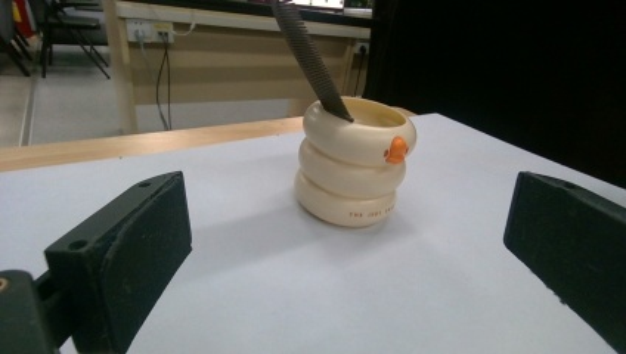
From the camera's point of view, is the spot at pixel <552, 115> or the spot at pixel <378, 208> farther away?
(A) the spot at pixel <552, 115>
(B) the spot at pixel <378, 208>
A

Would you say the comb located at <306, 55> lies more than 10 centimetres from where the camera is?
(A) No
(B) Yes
B

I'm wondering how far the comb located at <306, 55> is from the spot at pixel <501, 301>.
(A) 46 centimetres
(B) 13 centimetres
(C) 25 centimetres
C

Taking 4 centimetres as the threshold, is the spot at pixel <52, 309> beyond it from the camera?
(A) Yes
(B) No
A

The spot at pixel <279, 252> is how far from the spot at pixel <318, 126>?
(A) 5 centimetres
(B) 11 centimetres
B

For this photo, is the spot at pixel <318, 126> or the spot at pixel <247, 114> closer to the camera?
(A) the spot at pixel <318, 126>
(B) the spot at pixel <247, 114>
A

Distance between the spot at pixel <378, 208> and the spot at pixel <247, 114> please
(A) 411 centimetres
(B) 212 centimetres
B

